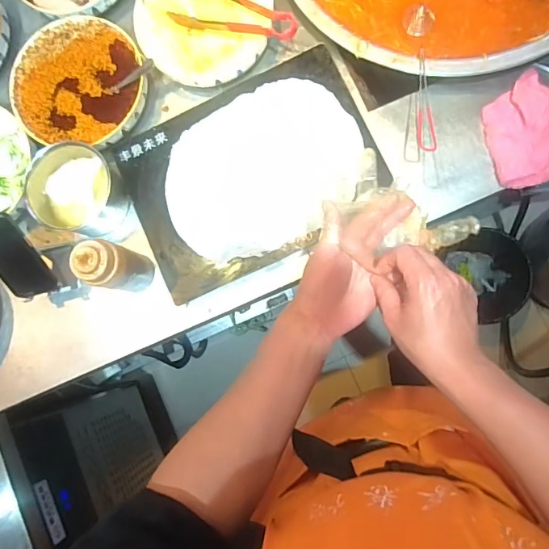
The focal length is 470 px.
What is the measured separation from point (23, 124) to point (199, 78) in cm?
30.5

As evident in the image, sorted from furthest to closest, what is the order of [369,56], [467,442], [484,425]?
[369,56] → [467,442] → [484,425]

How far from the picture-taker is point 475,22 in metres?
0.722

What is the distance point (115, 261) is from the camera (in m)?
0.651

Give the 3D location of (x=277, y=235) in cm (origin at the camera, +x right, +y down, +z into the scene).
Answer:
(0.4, -6.2, 74.9)

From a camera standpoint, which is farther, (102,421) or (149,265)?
(102,421)

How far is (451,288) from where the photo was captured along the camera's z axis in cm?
44.2

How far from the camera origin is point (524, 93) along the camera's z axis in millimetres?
734

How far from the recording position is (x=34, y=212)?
74.1cm

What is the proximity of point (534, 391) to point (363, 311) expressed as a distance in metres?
1.124

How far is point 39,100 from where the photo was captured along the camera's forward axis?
0.795m

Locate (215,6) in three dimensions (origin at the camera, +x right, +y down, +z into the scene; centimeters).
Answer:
(-9.9, -45.5, 80.2)

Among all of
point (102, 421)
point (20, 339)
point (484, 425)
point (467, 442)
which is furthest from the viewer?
point (102, 421)

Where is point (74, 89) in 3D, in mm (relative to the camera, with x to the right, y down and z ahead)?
(-333, -309, 787)

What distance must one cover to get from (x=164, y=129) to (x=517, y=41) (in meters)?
0.571

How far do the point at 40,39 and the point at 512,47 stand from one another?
75.9 cm

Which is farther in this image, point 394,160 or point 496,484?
point 394,160

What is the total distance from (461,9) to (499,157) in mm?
235

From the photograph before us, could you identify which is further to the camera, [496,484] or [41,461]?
[41,461]

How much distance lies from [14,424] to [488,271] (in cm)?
120.7

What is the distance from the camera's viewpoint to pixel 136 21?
0.783 m

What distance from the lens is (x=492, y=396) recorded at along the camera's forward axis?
0.409 meters

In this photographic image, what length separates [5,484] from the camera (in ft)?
2.546
